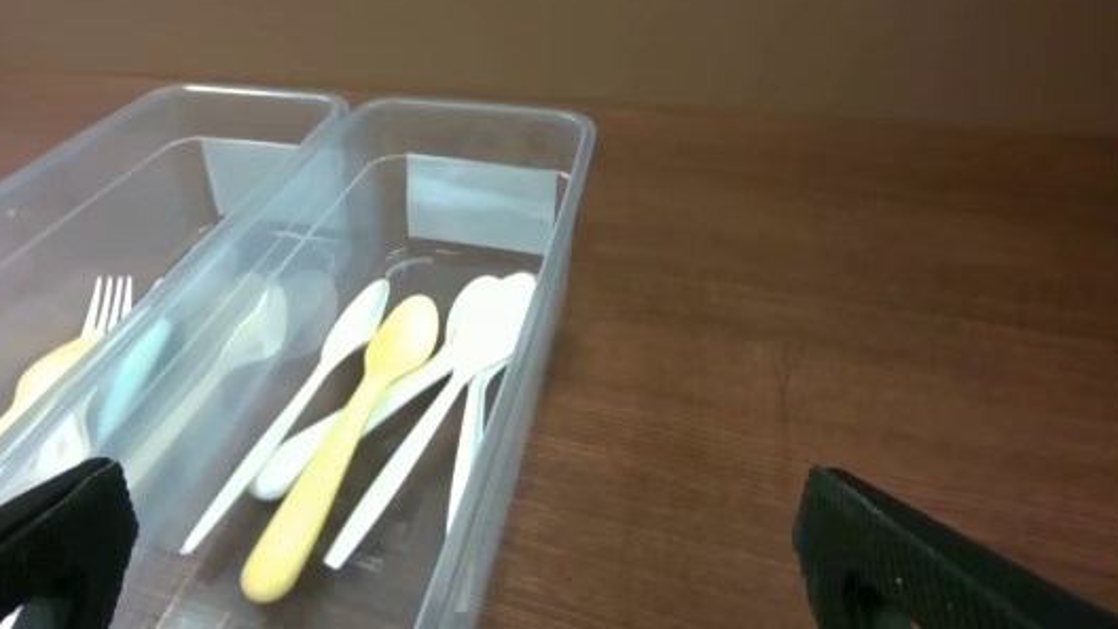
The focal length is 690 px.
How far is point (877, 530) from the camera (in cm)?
7.7
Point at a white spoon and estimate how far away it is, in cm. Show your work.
Position in the image: (485, 335)
Edges: (353, 551), (514, 293)
Span in pixels = sqrt((514 - 353)^2 + (551 - 293)^2) = 304 px
Physical span: about 14.3 cm
Distance = focal length * physical span / span in pixels = 690 * 14.3 / 304 = 32.5 cm
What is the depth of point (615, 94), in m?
0.599
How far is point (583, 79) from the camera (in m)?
0.599
